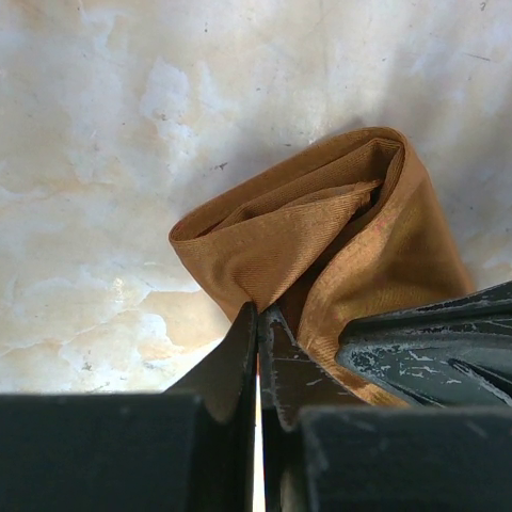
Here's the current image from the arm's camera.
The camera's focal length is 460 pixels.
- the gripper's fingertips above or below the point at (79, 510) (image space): above
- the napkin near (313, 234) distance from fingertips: 3 centimeters
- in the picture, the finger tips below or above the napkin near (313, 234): below
